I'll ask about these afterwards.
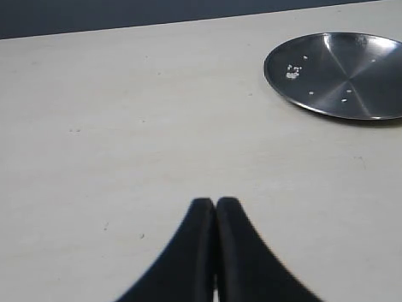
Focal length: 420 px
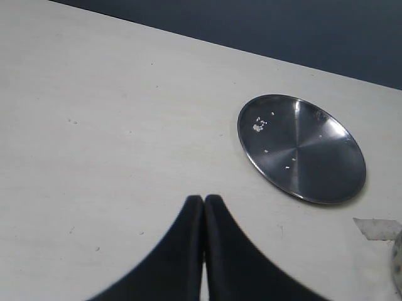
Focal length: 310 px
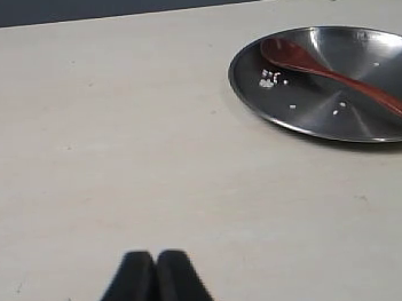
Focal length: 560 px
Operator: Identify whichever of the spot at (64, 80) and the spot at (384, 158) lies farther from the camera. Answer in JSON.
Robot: {"answer": "spot at (64, 80)"}
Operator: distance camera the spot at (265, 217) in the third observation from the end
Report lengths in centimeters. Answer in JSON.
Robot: {"answer_cm": 33.9}
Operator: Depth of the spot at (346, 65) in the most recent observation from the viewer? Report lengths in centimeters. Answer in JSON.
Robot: {"answer_cm": 53.2}
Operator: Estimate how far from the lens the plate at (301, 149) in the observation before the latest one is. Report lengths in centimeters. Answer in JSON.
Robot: {"answer_cm": 45.7}
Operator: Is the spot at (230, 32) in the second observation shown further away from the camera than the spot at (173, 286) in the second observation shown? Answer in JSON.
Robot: {"answer": true}
